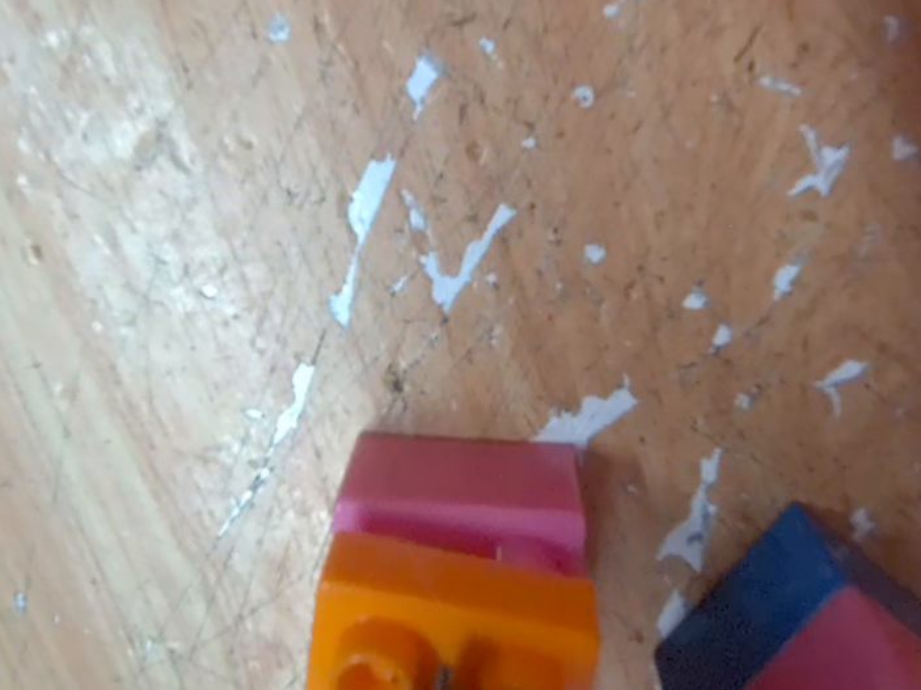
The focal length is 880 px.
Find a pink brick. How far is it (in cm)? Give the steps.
Position in the image: (473, 496)
Edge pixels: (346, 474), (583, 513)
Span in the image = √((583 − 346)² + (513 − 474)²) = 240 px
True span ≈ 3.1 cm
Distance = focal length × true span ÷ span in the image = 880 × 3.1 ÷ 240 = 11.4 cm
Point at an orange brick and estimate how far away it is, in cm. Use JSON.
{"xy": [421, 612], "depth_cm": 9.3}
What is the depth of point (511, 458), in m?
0.122
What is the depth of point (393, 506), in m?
0.110
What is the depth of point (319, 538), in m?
0.132
